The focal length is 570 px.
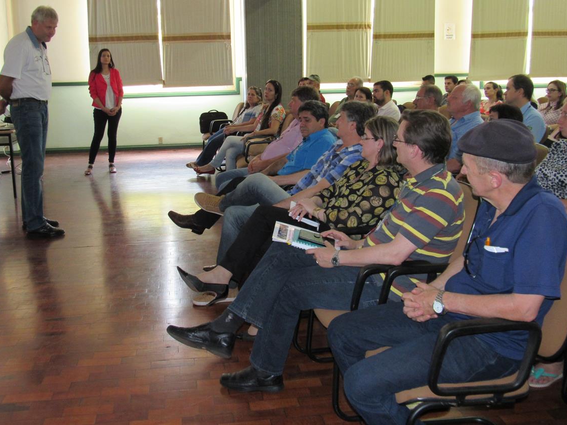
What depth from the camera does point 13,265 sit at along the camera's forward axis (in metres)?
4.03

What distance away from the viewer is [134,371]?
2.55m

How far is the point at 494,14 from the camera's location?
10.7 metres

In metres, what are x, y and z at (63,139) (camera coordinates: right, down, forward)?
(-3.92, -1.31, 10.19)

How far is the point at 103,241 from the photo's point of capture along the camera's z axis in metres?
4.61

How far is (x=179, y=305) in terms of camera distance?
328 cm

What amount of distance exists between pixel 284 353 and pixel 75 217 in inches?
146

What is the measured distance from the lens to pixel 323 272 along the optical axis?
2.22 m

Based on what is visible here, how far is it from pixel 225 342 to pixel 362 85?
16.7 ft

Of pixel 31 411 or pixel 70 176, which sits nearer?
pixel 31 411

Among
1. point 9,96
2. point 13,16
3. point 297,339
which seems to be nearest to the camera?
point 297,339

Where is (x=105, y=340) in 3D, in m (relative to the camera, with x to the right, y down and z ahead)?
(-0.89, 0.64, 2.86)

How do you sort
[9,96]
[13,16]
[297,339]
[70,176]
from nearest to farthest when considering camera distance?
[297,339]
[9,96]
[70,176]
[13,16]

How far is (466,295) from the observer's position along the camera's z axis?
1.65 metres

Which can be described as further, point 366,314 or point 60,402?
point 60,402

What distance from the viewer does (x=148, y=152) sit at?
10.3 meters

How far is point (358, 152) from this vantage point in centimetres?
320

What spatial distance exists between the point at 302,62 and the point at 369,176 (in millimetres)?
6179

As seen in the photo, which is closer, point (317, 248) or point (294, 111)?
point (317, 248)

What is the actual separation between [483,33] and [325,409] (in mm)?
10101

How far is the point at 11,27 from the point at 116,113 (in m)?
3.33

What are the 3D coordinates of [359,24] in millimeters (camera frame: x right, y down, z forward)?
(1396, -3445, 10492)

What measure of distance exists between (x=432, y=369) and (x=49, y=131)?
9767mm
